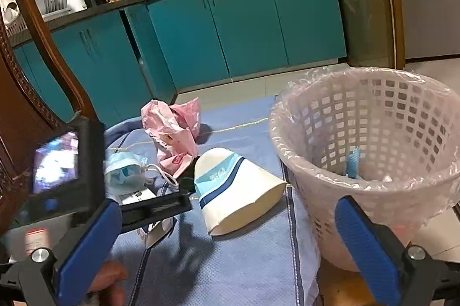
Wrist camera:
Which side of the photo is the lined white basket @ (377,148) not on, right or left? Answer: Left
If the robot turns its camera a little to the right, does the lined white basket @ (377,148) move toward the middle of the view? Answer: Yes
